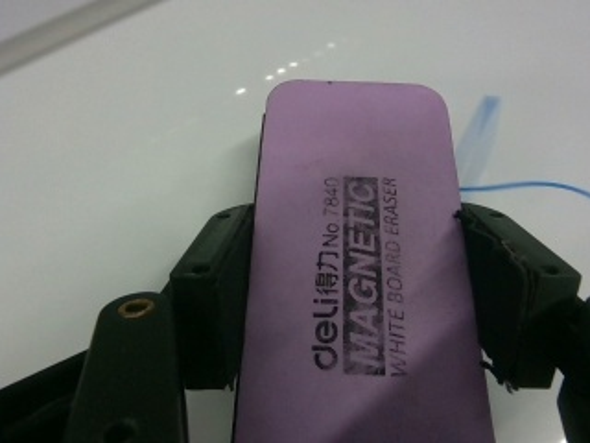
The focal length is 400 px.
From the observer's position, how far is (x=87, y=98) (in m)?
0.158

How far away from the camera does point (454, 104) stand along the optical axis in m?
0.144

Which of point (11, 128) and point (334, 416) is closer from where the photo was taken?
point (334, 416)

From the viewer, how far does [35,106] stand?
0.519ft

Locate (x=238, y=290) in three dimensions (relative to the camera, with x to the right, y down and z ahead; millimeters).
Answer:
(-11, 13, 78)

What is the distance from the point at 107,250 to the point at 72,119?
58 mm

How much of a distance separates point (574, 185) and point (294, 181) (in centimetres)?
9.9

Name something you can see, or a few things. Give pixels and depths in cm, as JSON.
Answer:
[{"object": "blue marker strokes", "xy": [572, 191], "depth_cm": 12.6}]

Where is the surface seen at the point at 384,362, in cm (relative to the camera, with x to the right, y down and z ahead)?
(1.7, 2.7, 7.4)

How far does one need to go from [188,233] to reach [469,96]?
4.39 inches

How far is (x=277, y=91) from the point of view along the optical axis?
0.102 m

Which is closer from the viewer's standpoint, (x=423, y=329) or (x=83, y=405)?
(x=83, y=405)

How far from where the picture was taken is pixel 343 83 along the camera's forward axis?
0.102 meters

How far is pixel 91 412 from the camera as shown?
0.046 meters

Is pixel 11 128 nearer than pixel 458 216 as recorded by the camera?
No

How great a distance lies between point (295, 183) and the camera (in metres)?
0.091

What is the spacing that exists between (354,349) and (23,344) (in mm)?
101

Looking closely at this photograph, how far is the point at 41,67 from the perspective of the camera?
0.166 metres
